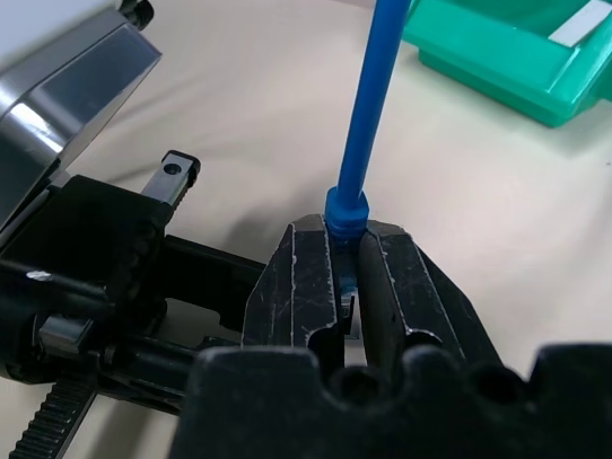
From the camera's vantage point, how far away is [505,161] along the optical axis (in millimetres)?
203

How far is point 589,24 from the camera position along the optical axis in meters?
0.208

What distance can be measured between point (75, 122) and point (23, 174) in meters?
0.013

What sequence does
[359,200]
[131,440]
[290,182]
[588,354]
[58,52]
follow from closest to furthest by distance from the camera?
[588,354]
[58,52]
[359,200]
[131,440]
[290,182]

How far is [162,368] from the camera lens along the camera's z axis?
116 millimetres

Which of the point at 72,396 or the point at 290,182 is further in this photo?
the point at 290,182

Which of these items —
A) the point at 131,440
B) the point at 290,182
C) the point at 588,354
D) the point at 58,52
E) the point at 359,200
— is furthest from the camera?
the point at 290,182

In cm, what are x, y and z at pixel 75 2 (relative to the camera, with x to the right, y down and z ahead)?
(-4.2, -4.2, 8.1)

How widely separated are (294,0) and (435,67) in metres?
0.131

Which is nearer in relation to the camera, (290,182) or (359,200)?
(359,200)

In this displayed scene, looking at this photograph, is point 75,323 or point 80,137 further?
point 75,323

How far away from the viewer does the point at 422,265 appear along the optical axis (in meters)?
0.083

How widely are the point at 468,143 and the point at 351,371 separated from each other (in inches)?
6.96

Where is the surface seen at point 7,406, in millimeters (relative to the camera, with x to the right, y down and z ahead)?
(-95, 57, 143)

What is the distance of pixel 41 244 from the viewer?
0.351ft

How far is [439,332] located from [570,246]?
0.127 meters

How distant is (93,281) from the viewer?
0.104m

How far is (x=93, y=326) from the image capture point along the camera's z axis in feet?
0.347

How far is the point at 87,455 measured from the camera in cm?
13.3

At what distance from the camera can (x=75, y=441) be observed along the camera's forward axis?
13.6cm

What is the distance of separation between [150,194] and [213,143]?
0.090 metres

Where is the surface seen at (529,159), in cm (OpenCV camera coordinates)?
(10.3, -3.2, 20.4)

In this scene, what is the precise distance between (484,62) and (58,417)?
0.221 m
